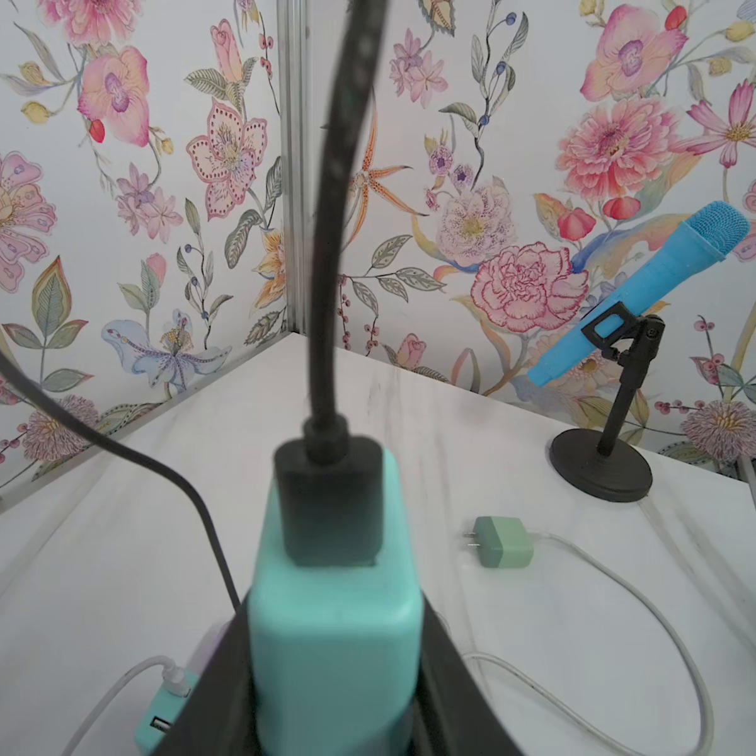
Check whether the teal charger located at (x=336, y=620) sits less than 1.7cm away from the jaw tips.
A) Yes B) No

B

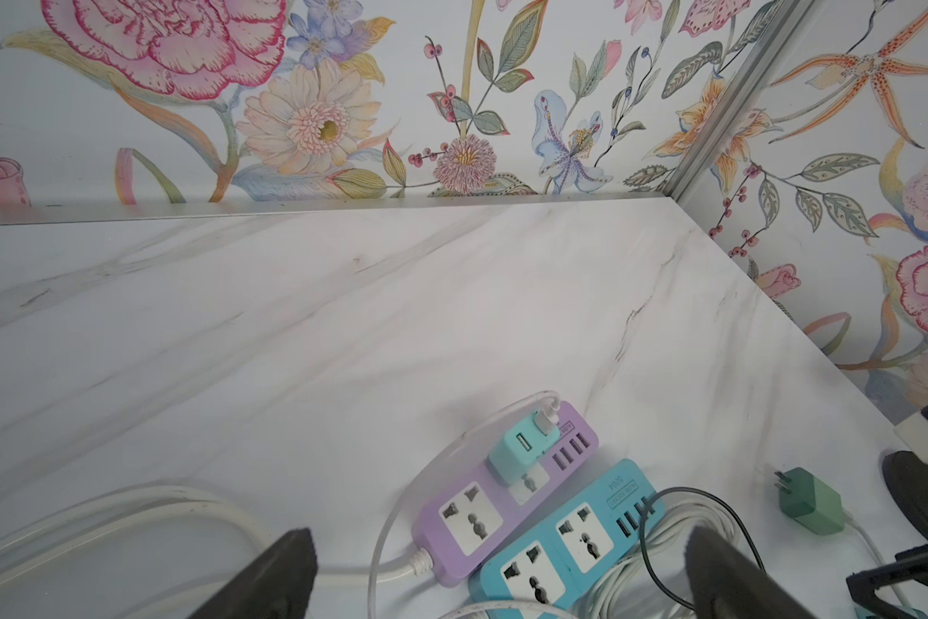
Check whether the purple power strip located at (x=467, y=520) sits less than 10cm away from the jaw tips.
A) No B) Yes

A

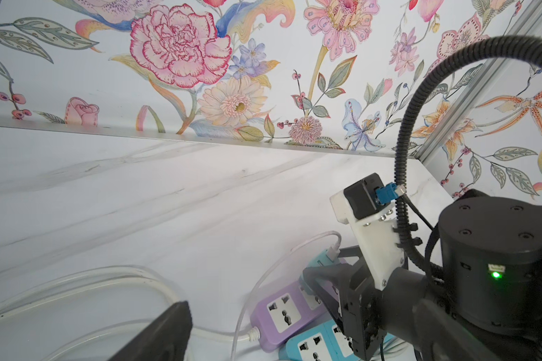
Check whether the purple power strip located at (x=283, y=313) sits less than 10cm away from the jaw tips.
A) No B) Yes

A

